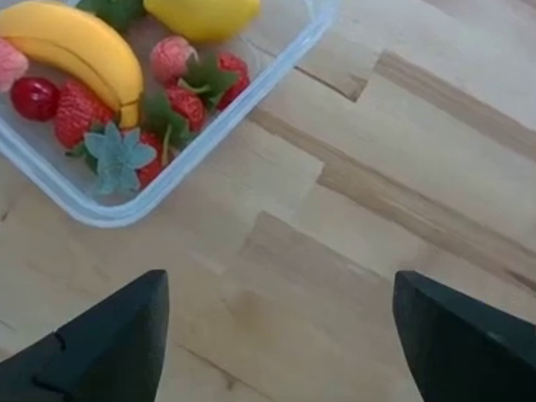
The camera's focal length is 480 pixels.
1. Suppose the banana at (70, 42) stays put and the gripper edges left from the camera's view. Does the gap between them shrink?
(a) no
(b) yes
b
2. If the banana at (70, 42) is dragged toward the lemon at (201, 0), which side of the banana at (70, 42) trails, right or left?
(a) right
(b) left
b
